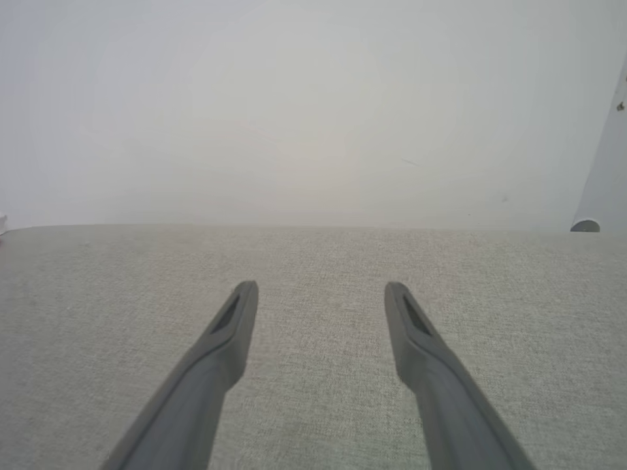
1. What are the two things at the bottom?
Grey gripper fingers
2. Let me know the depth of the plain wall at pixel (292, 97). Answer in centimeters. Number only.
47.7
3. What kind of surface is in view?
A plain greyish-beige textured surface
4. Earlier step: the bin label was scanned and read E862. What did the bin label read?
The bin label read E862.
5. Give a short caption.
Open gripper facing a blank white wall
